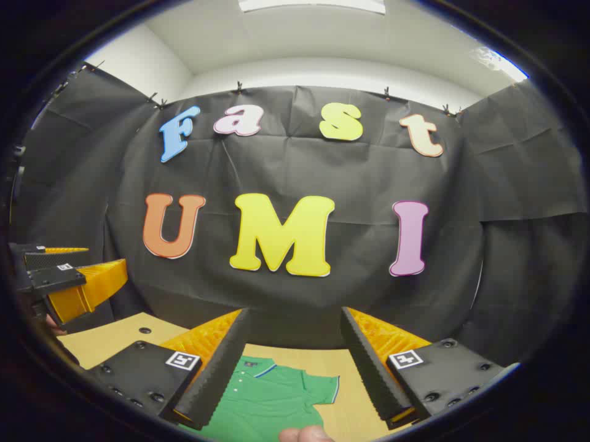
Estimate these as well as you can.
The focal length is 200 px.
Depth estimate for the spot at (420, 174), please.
68.7 cm.
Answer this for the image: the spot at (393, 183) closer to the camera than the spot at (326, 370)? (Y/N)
N.
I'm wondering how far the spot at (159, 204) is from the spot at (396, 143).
106.2 cm.
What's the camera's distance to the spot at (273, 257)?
64.5 cm.
